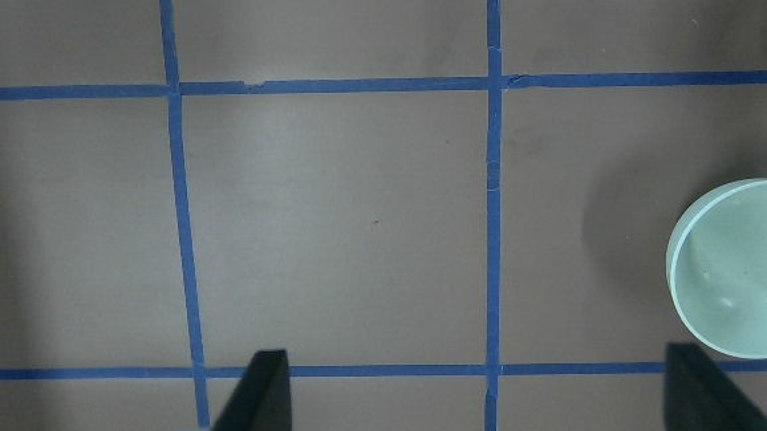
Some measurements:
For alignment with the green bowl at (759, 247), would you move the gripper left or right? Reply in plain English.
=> Right, judging by the image.
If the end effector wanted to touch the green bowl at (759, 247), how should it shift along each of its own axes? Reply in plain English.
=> The gripper should go 249 mm to the right, 59 mm down and 320 mm forward.
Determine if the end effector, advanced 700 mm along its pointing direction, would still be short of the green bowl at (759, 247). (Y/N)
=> N
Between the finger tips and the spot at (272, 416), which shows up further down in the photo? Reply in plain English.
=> In the photo, the spot at (272, 416) appears further down.
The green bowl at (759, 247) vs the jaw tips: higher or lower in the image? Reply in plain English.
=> The green bowl at (759, 247) is higher in the image.
